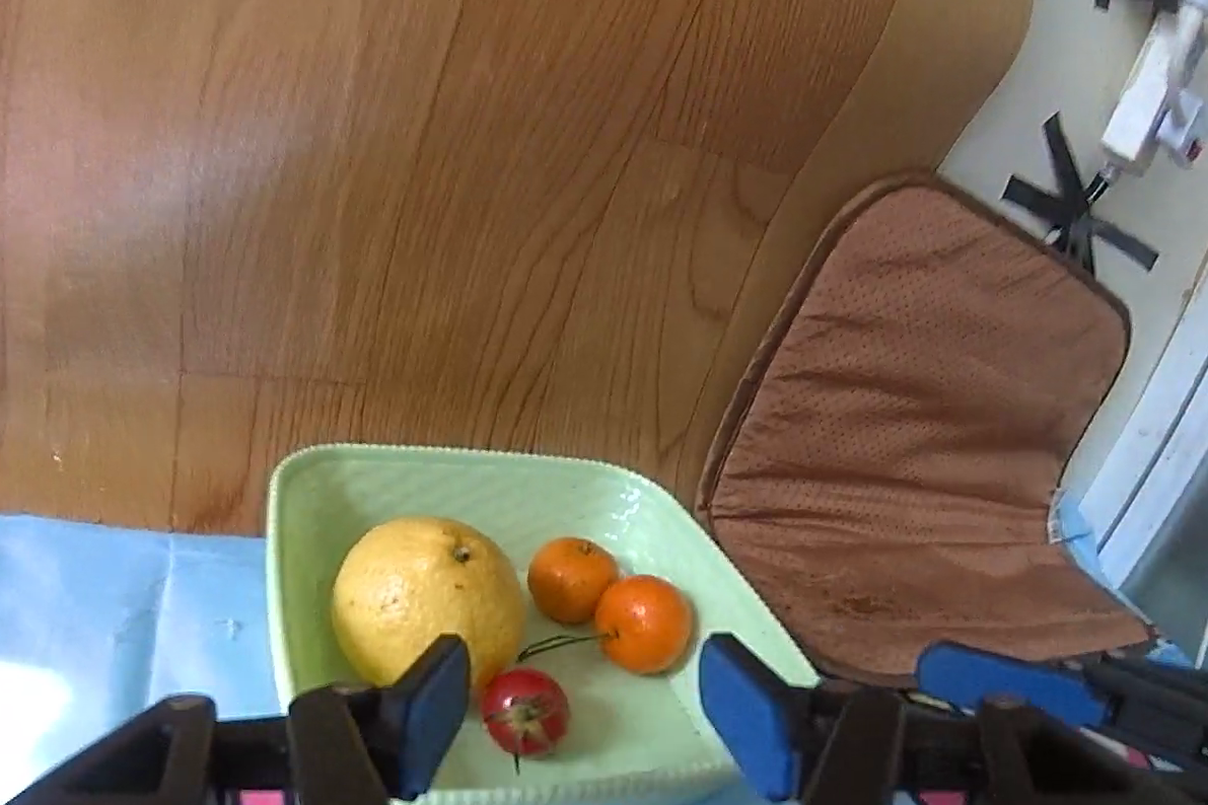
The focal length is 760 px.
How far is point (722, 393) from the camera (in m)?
0.417
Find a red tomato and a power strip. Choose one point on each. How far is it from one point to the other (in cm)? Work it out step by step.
Red tomato: at (527, 713), depth ≈ 24.0 cm
Power strip: at (1146, 104), depth ≈ 34.7 cm
Gap in the image plane ≈ 49.2 cm
Depth gap = 34.7 − 24.0 = 10.7 cm
Total distance = √(gap in the image plane² + depth gap²) = √(49.2² + 10.7²) = 50.4 cm
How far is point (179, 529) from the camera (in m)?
0.300
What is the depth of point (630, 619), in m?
0.288
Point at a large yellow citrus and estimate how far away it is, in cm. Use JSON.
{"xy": [426, 601], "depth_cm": 22.8}
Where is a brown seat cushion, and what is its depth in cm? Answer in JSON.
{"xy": [923, 429], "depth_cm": 46.3}
